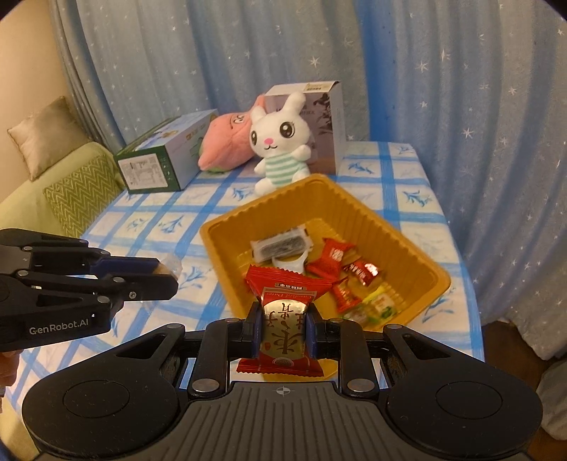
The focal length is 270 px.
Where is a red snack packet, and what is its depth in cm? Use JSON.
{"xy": [284, 293], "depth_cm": 13.0}
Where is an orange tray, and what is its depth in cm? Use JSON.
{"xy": [315, 202], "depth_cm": 42.6}
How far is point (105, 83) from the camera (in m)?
0.94
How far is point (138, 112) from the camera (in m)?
1.04
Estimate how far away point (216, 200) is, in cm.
54.5
